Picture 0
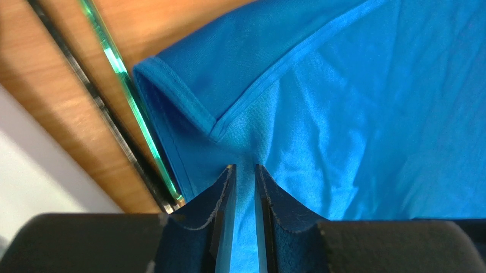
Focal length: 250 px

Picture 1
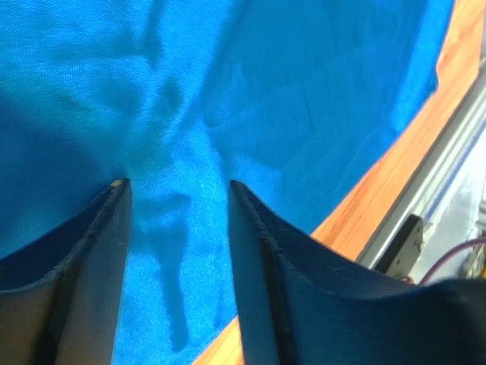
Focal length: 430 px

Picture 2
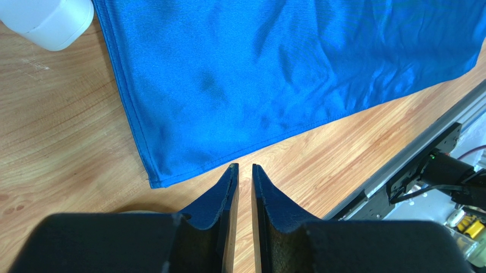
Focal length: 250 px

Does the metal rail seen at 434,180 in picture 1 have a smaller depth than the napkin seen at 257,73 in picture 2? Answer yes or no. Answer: No.
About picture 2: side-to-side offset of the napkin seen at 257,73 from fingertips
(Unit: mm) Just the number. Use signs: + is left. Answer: -8
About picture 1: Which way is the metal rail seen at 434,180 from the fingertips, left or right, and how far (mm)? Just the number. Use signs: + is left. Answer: -258
